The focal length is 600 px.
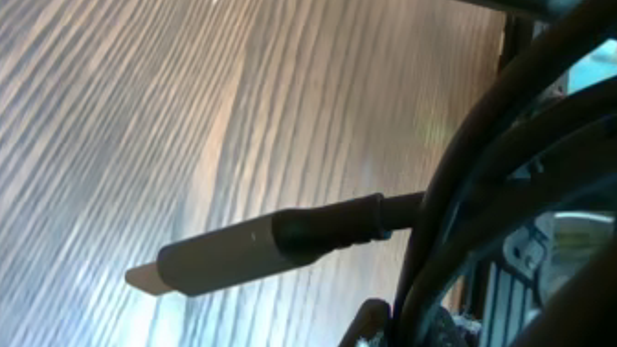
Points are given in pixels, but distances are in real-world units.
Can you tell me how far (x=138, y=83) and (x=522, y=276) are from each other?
10.62 inches

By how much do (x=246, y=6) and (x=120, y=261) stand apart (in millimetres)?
118

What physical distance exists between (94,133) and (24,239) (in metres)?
0.04

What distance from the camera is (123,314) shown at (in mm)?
221

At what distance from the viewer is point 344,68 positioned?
0.31 m

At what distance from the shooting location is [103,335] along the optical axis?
0.21 metres

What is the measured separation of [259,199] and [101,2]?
0.324 feet

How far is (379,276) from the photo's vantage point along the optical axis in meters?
0.32

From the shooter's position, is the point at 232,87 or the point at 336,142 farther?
the point at 336,142

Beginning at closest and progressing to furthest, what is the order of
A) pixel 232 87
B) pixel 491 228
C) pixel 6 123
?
pixel 491 228 < pixel 6 123 < pixel 232 87

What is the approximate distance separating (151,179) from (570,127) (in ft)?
0.58

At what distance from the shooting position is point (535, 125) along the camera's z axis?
0.08 metres

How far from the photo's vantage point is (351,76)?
313 mm

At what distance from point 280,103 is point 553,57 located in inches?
8.19

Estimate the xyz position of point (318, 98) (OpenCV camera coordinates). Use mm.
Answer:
(6, -37, 293)

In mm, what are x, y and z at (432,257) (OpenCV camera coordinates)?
(18, 12, 88)

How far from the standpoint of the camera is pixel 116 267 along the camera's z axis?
0.22 m

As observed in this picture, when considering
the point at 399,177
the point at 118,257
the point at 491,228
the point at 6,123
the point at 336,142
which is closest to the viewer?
the point at 491,228

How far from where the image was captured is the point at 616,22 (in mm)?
69

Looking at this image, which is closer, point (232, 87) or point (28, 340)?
point (28, 340)

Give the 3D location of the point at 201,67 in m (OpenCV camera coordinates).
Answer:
(-0.042, -0.043, 0.248)

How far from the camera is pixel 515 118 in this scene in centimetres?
7.8

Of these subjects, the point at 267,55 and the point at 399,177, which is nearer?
the point at 267,55
